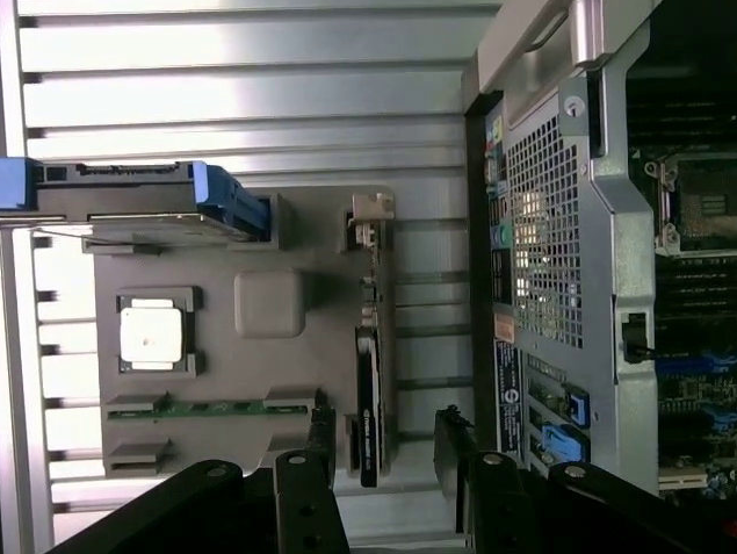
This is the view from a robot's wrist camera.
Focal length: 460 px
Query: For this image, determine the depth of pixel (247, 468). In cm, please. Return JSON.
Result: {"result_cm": 33.5}
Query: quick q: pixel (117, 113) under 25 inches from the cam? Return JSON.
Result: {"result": true}
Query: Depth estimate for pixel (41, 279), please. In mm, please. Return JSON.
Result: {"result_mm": 336}
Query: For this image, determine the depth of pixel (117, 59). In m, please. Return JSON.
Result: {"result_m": 0.335}
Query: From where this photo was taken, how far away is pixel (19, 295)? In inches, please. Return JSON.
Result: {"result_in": 13.2}
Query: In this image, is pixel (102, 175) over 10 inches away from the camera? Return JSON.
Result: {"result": false}
